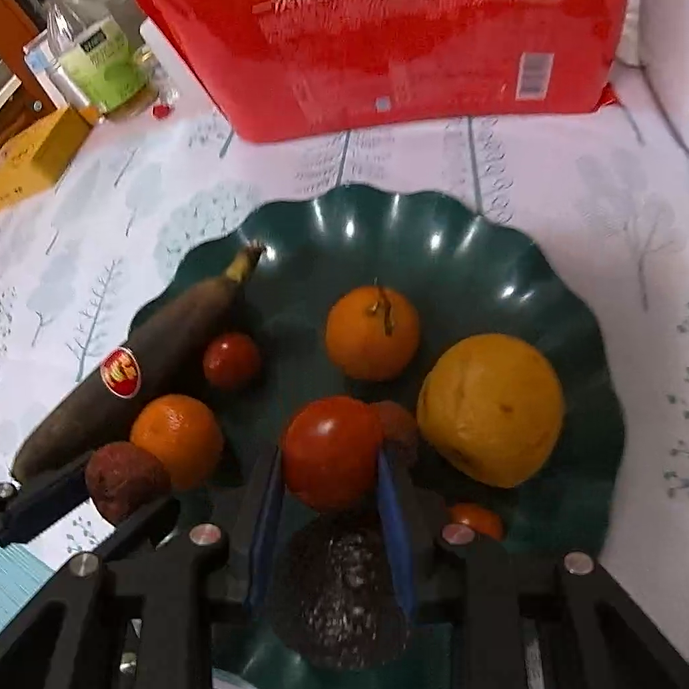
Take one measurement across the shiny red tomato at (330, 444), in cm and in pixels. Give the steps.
Physical size ≈ 3.6 cm
Endpoints: (319, 510), (340, 395)
Size in pixels = √((340 − 319)² + (510 − 395)²) = 117 px
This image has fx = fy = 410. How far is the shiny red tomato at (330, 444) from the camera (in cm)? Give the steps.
Depth = focal length × physical size ÷ size in pixels = 410 × 3.6 ÷ 117 = 12.6 cm
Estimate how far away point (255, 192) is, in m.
0.25
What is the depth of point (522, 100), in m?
0.21
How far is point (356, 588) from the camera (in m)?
0.11
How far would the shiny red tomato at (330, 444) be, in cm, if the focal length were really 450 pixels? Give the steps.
Depth = focal length × physical size ÷ size in pixels = 450 × 3.6 ÷ 117 = 13.8 cm
